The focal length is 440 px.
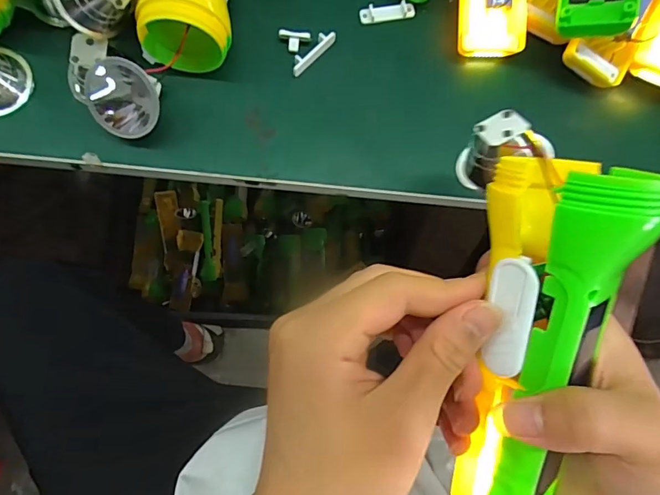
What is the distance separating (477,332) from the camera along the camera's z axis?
16.7cm

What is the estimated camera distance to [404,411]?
0.156m

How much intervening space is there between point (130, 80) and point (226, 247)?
2.377 ft

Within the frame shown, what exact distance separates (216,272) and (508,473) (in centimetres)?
83.2

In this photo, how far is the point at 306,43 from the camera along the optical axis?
29.2 centimetres

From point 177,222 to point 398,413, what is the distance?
2.872 ft

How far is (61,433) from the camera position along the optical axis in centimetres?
40.5

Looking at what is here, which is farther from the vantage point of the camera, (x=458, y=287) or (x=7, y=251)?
(x=7, y=251)

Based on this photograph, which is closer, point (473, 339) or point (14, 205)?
point (473, 339)

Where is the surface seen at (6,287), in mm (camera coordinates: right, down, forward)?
(-361, 44, 495)

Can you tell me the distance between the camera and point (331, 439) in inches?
6.03

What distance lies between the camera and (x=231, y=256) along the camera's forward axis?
979mm

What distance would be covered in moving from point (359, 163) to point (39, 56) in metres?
0.214

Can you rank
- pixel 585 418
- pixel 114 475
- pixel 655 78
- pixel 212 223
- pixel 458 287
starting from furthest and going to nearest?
1. pixel 212 223
2. pixel 114 475
3. pixel 655 78
4. pixel 458 287
5. pixel 585 418

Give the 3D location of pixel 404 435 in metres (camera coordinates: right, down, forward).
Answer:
(0.026, 0.065, 0.154)

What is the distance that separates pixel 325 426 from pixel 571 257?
0.102m

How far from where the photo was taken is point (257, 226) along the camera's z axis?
98.1 cm

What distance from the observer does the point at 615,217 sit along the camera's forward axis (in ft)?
0.478

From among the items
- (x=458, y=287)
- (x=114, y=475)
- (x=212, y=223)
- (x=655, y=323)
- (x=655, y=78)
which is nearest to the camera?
(x=458, y=287)

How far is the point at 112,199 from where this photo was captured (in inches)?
39.14

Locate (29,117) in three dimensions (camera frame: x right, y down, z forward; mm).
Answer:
(-190, -82, 280)

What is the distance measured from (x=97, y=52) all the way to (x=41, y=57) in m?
0.052

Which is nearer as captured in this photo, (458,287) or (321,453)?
(321,453)
